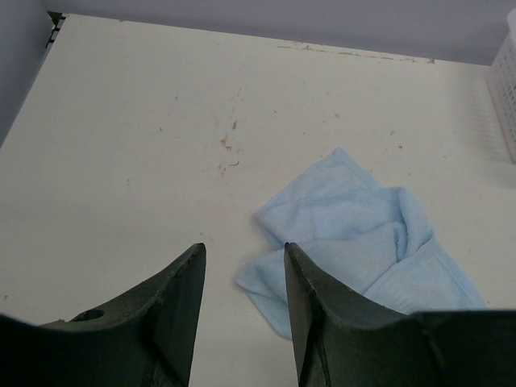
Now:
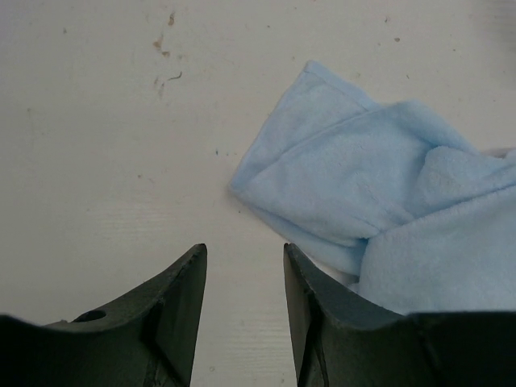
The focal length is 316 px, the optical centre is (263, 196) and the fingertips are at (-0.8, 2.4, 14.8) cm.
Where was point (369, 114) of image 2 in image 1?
[372, 192]
